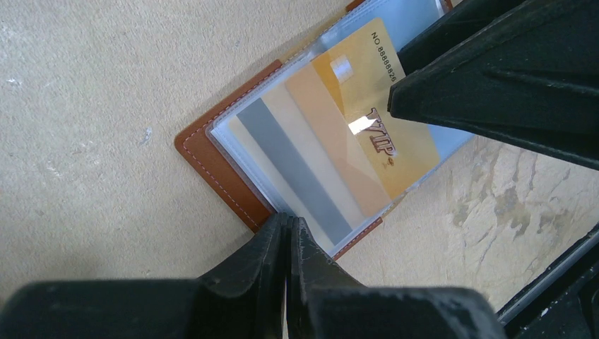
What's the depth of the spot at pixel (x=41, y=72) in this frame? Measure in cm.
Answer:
The spot at pixel (x=41, y=72) sits about 10.9cm away.
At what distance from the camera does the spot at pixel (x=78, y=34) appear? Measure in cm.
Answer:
The camera is 11.0cm from the spot at pixel (x=78, y=34).
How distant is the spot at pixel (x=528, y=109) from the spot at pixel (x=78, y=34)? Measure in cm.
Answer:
approx 16.2cm
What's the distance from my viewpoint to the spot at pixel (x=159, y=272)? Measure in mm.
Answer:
Around 137mm.
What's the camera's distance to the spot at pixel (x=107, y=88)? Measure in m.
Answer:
Estimated at 0.117m.
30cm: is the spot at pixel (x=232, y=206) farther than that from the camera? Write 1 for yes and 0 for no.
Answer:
0
